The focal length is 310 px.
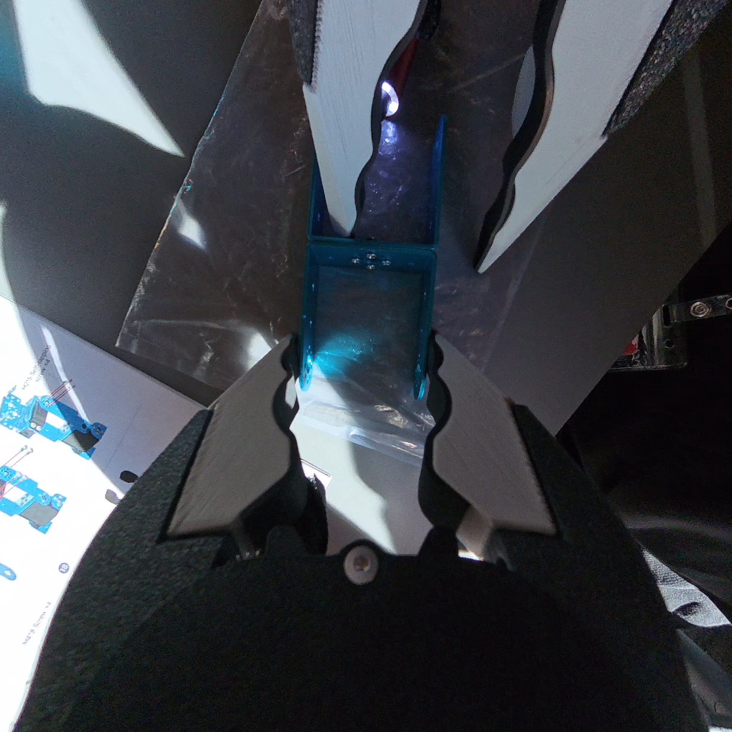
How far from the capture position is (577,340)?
15.4 cm

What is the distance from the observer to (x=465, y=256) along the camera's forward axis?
155 mm

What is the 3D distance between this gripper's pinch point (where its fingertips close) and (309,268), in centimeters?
4.2

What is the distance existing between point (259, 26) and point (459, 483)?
23.2cm

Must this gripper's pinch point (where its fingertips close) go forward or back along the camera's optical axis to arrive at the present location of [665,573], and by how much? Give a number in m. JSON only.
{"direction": "forward", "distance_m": 0.122}

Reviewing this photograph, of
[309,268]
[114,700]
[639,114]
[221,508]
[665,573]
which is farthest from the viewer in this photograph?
[665,573]

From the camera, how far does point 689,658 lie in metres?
0.398

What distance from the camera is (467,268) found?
0.155 meters

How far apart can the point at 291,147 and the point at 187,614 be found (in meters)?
0.185

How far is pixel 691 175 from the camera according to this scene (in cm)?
15.5

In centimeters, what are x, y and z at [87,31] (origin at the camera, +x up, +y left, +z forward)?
(17.1, 14.3, 15.8)

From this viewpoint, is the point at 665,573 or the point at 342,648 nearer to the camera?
the point at 342,648

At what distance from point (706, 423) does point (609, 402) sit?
0.207ft

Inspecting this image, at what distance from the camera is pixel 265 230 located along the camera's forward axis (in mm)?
156

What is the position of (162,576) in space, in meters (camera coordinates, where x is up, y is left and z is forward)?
(-0.037, 0.035, 0.054)

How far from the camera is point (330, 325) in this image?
0.154 metres

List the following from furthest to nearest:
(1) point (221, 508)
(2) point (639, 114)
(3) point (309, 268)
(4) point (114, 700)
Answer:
(2) point (639, 114) > (3) point (309, 268) > (1) point (221, 508) > (4) point (114, 700)

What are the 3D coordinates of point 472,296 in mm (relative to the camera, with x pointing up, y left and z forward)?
(35, -54, 155)

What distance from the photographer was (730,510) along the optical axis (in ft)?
0.565

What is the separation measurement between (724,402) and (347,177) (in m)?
0.231

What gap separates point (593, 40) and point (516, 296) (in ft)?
0.305

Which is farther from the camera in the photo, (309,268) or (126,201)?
(126,201)

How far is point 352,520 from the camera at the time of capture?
0.502 feet

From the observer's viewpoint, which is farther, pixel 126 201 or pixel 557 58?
pixel 126 201

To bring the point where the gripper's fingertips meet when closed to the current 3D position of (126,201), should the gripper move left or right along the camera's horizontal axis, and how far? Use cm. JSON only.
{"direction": "left", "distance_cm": 12.2}

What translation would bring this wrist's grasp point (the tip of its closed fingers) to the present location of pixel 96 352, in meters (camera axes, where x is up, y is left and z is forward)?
(-0.007, 0.136, 0.002)

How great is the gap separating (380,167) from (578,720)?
0.612 ft
